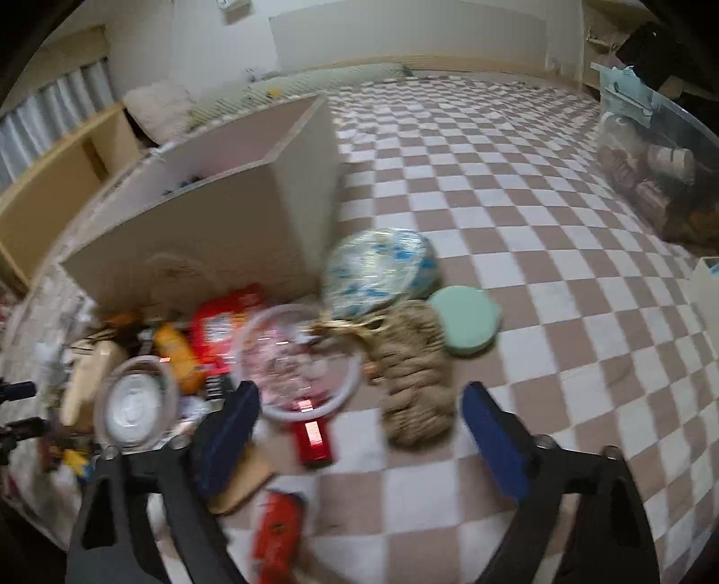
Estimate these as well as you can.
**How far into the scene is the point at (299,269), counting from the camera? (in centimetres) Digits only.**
19.1

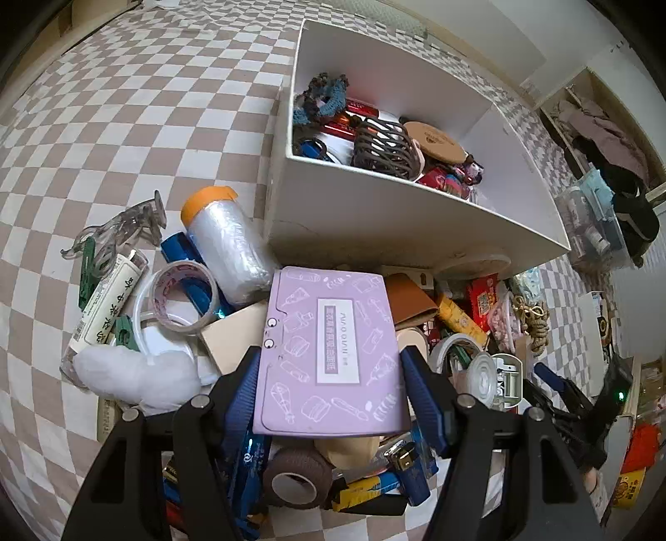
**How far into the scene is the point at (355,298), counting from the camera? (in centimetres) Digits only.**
13.7

